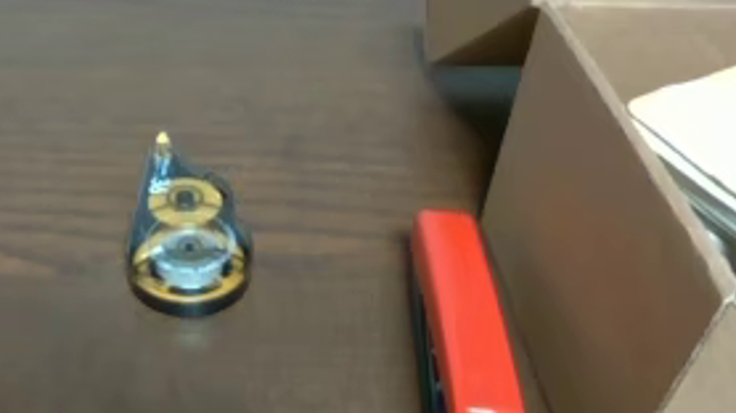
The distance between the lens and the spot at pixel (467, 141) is 402 mm.
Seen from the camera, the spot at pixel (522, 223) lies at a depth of 316 mm.
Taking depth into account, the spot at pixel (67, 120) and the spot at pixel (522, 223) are 204 mm apart.
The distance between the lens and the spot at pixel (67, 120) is 375 mm.
